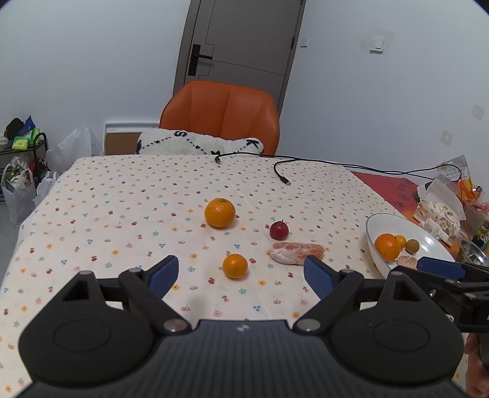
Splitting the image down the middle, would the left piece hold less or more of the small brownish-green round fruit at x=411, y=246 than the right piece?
less
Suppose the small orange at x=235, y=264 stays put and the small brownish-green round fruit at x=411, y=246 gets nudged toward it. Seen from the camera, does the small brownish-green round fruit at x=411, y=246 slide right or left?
left
